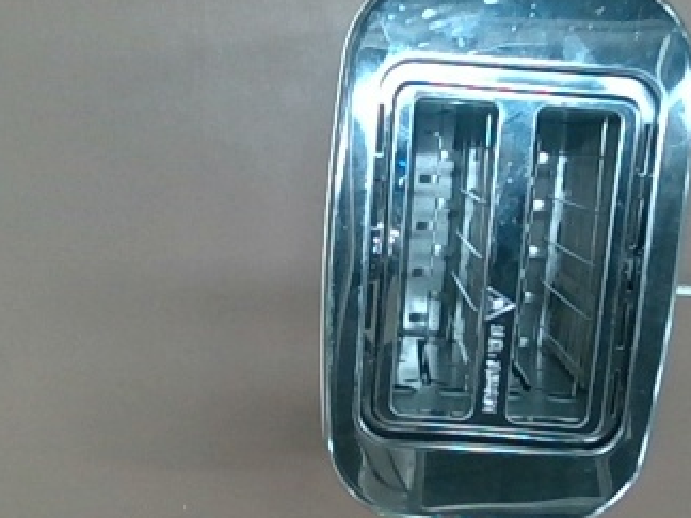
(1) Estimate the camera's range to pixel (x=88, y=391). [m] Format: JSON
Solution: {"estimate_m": 0.563}
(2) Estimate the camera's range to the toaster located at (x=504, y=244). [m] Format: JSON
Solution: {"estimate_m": 0.358}
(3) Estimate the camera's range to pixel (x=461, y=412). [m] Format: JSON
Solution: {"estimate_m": 0.372}
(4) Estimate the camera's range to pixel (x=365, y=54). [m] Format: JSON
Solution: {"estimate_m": 0.349}
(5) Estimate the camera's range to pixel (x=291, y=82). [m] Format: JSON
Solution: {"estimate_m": 0.532}
